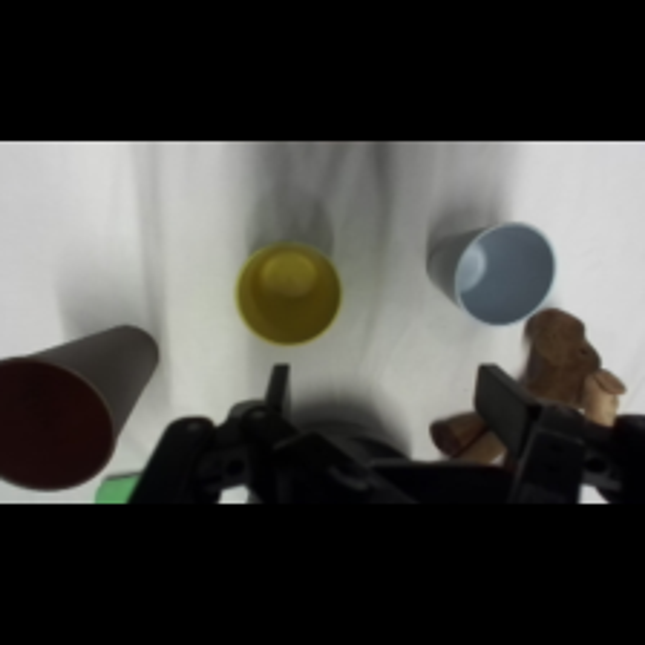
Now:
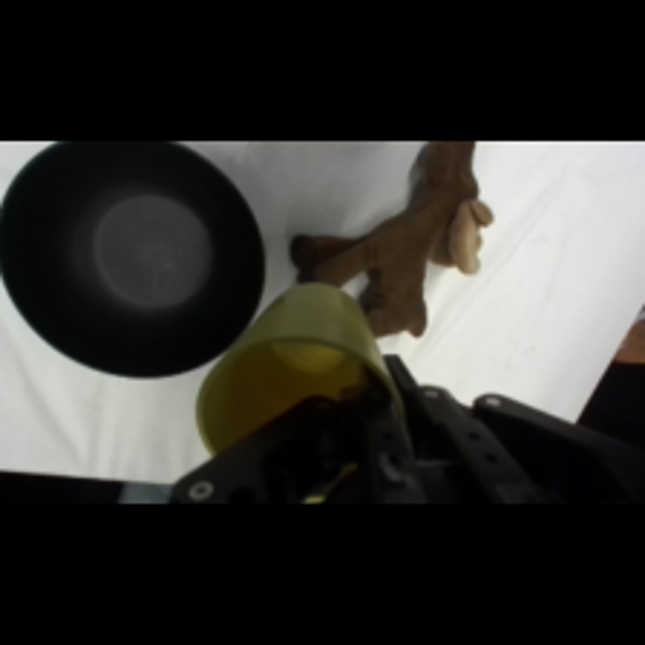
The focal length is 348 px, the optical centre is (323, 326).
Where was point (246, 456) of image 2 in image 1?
on the gripper
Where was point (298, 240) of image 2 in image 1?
[436, 428]
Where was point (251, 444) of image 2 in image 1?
on the gripper
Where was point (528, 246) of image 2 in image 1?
out of view
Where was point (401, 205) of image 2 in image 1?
[517, 368]
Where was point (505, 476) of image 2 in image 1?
on the gripper
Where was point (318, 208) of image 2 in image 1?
[444, 397]
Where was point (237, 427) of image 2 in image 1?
out of view
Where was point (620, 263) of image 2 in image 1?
out of view
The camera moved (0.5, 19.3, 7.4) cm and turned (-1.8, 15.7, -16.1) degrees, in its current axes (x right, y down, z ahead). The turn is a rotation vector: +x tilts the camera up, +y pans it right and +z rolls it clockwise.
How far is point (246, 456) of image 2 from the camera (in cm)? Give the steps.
Same point in image 1: it moves with the camera, so can't triangulate
Estimated depth ≈ 9.0 cm
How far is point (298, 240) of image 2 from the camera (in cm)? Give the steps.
Same point in image 1: (436, 428)
Lens distortion: small
Corrected for the turn = (436, 428) rotated by (1.8, -15.7, 16.1) degrees = (308, 426)
Shift in y = 426 - 240 = 186 px
Pixels from centre = 426 - 326 = 100 px
Depth = (focal length × move down - pixels from centre × move ahead) / shift = (348 × 19.3 - 100 × 7.4) / 186 = (6716.4 - 740) / 186 = 5976.4 / 186 = 32.1 cm
